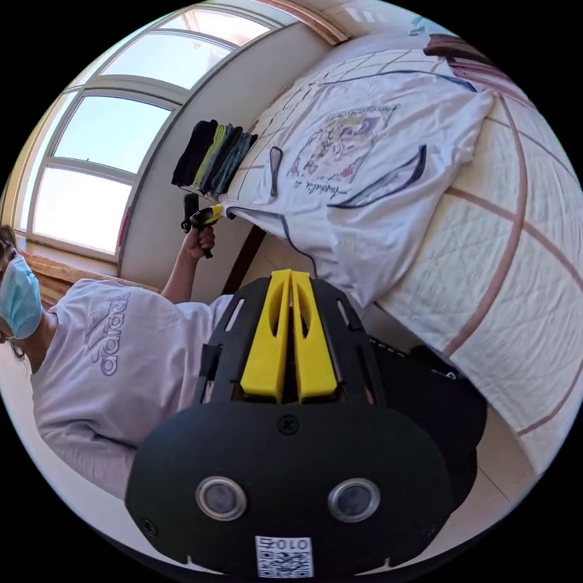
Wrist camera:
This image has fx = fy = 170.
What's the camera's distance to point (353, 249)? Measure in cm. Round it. I'd say 22cm.
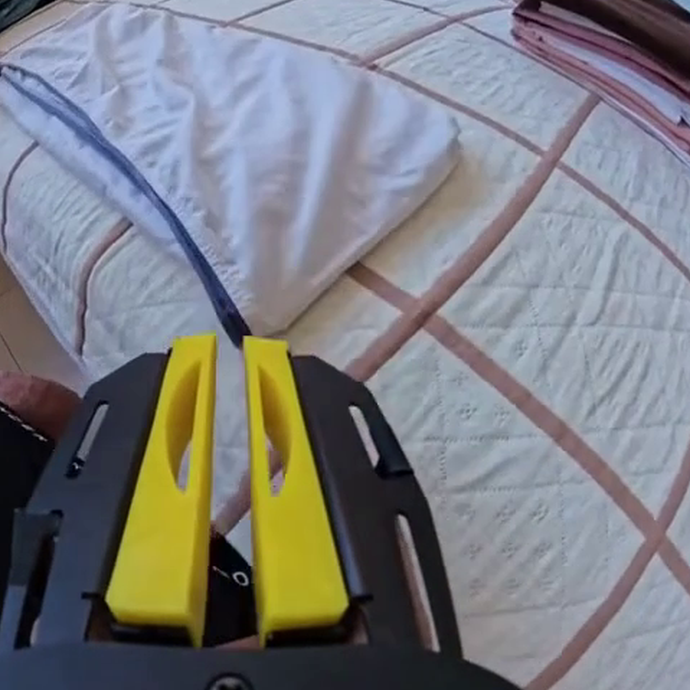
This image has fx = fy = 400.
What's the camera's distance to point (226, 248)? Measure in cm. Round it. I'd say 21cm.
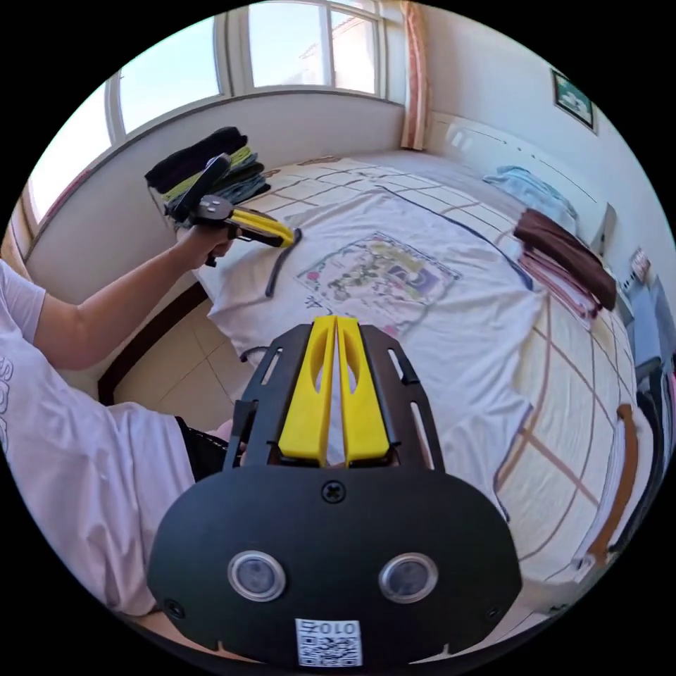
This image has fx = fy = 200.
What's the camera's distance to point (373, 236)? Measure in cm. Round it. I'd say 36cm.
